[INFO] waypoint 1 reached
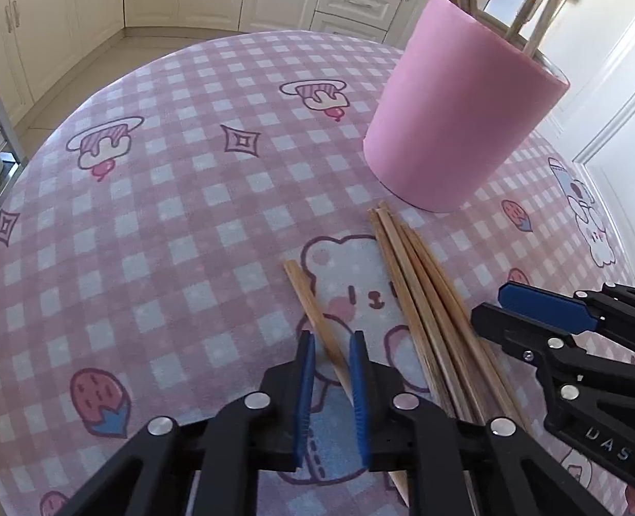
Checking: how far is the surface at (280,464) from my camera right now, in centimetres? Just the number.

6.4

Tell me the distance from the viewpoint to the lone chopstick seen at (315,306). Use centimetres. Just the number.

13.5

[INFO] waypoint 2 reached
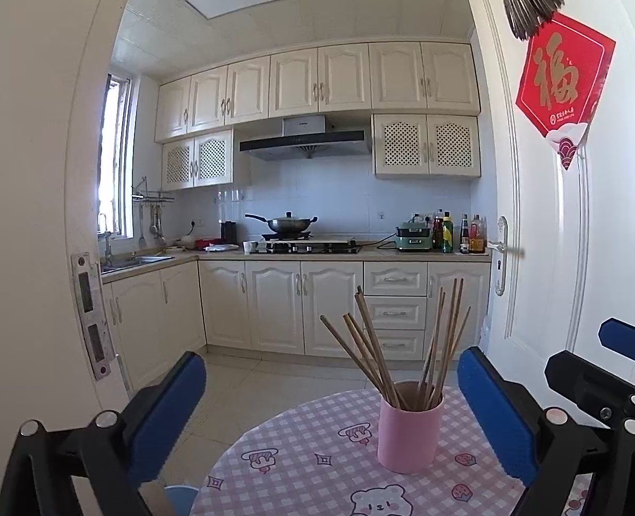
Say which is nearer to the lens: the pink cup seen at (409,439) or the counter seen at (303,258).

pink cup

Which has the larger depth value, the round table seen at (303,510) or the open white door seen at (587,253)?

open white door

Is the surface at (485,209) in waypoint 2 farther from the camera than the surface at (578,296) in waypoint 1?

yes

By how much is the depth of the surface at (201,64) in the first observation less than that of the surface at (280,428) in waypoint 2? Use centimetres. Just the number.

24.8

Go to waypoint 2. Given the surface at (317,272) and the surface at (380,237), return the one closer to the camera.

surface at (317,272)

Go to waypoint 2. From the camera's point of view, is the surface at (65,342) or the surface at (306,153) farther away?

surface at (306,153)

